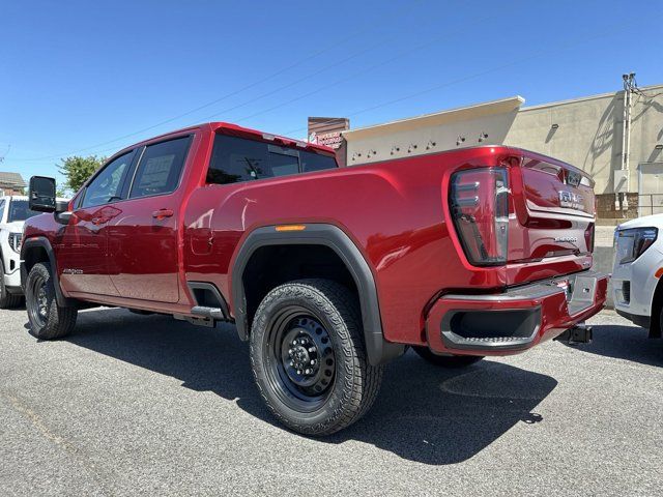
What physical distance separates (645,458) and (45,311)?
5749 mm

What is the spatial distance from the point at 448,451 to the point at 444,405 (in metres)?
0.73

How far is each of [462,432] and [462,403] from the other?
0.51 m

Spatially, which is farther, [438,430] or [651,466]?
[438,430]

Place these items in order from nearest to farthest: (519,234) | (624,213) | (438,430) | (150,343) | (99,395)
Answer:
1. (519,234)
2. (438,430)
3. (99,395)
4. (150,343)
5. (624,213)

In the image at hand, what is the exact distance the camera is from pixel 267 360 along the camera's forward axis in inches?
124

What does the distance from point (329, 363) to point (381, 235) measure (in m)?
0.89

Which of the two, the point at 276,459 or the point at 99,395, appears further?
the point at 99,395

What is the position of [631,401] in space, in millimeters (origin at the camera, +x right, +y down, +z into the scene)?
(2148, 1094, 3504)

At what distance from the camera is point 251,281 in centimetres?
338

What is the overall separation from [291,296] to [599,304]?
2025mm

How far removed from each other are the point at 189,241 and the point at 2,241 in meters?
5.82

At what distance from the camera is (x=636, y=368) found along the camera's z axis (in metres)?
4.31

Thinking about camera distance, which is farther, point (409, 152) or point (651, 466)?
point (409, 152)

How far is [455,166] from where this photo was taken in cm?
234

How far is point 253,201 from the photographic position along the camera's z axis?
125 inches

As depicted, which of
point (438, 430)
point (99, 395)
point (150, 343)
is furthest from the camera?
point (150, 343)

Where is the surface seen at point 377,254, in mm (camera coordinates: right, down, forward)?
(243, 30, 2584)

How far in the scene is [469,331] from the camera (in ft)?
7.76

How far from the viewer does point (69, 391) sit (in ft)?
12.4

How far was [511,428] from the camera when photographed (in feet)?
10.1

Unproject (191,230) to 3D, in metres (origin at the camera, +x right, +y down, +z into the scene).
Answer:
(-1.01, -0.13, 3.54)

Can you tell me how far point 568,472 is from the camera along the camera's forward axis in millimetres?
2502
